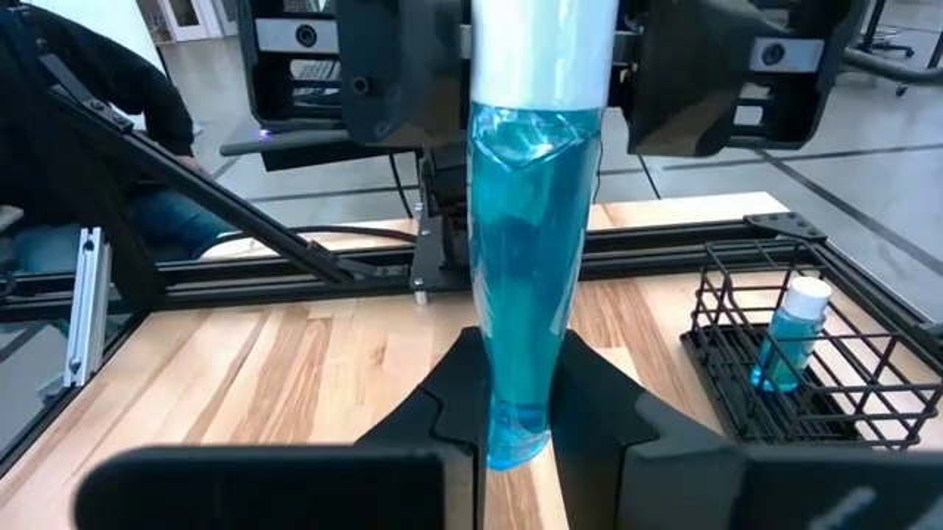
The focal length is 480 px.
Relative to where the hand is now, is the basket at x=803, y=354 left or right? Right.
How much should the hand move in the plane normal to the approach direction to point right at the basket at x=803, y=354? Right 21.2cm, then down 11.2cm.
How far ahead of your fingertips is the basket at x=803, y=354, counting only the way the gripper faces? 18.1cm.
